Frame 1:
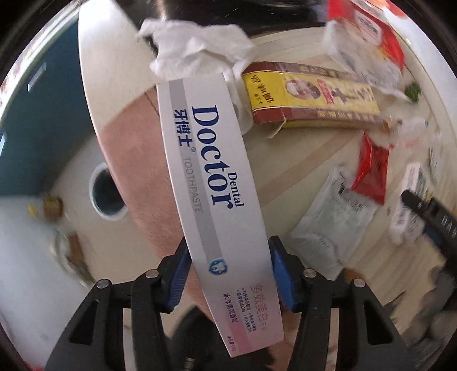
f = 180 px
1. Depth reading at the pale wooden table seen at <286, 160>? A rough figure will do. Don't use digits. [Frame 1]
six inches
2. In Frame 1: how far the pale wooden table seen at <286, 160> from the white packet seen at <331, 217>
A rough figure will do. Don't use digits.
three inches
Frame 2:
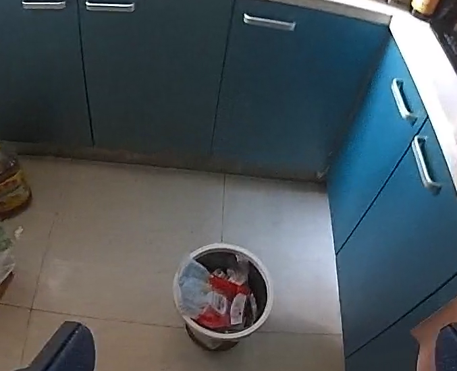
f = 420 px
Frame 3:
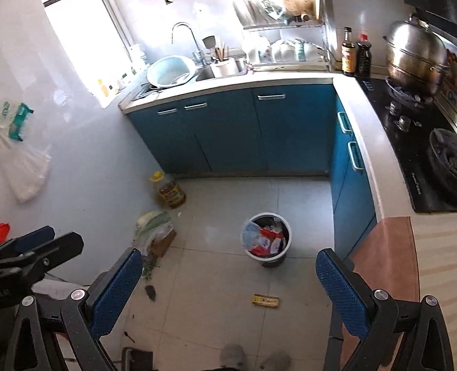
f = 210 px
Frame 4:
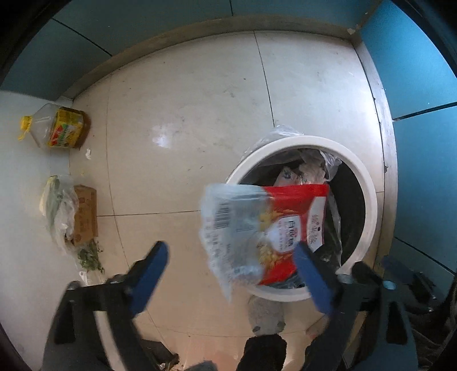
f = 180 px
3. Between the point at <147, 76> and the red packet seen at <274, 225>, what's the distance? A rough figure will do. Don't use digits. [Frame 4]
twenty-five inches
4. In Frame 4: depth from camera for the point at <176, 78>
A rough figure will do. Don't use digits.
eighteen inches
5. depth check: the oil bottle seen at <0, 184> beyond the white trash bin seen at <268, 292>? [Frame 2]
yep
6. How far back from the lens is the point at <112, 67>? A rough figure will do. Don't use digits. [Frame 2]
forty-four inches
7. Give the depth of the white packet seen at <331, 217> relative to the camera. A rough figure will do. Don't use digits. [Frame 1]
six inches
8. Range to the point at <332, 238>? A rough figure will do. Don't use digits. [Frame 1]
six inches
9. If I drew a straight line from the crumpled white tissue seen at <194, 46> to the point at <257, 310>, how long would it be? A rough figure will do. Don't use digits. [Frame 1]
eight inches
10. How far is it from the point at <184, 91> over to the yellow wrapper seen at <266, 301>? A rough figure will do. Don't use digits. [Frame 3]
forty-eight inches
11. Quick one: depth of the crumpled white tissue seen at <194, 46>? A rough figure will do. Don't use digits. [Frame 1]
four inches
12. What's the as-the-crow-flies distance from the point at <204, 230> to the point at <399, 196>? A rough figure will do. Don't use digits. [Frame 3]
forty-seven inches
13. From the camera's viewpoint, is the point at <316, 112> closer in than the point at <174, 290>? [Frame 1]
nope
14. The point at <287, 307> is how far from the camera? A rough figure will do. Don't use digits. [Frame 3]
thirty-eight inches
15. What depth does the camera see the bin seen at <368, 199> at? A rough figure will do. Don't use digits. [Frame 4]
eight inches
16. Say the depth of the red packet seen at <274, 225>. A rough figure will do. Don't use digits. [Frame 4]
nine inches
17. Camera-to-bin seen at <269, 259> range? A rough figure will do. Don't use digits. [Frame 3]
thirty-six inches
